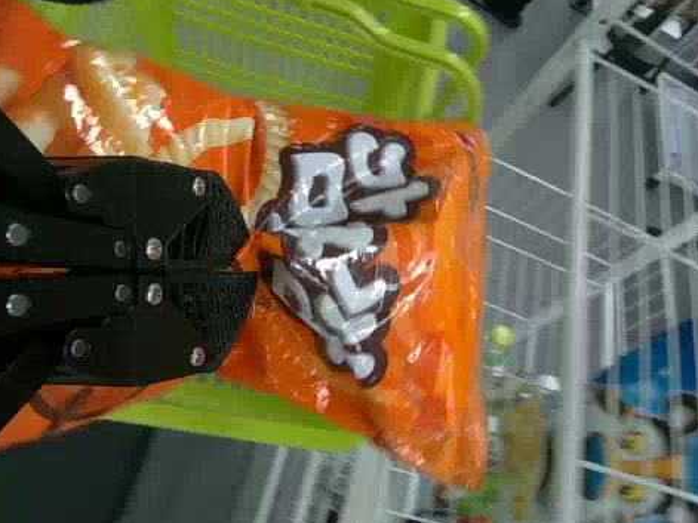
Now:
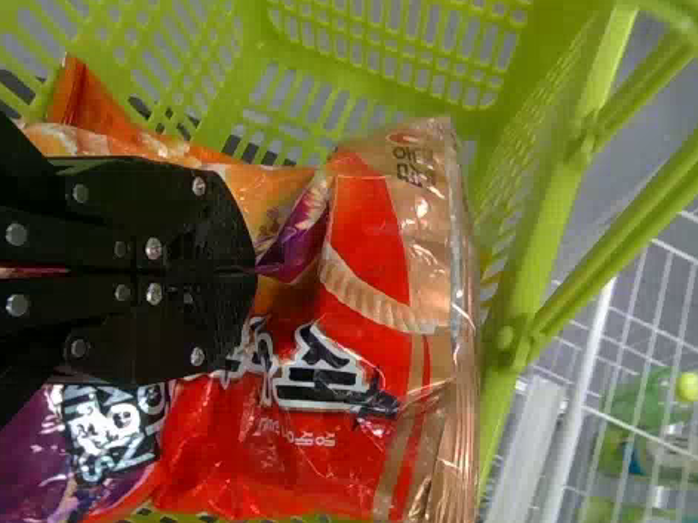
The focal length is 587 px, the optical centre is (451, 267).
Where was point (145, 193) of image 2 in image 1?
on the gripper
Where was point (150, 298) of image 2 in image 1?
on the gripper
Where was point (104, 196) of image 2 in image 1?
on the gripper
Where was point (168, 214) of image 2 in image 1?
on the gripper
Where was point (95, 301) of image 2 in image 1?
on the gripper
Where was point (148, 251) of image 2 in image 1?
on the gripper
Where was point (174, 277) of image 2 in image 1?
on the gripper
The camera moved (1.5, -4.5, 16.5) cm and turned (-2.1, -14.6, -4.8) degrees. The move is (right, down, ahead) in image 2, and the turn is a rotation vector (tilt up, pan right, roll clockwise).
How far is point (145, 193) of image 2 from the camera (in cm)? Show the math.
In image 1: it moves with the camera, so can't triangulate
Depth ≈ 13.2 cm
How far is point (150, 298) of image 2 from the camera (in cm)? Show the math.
In image 1: it moves with the camera, so can't triangulate
Depth ≈ 13.4 cm
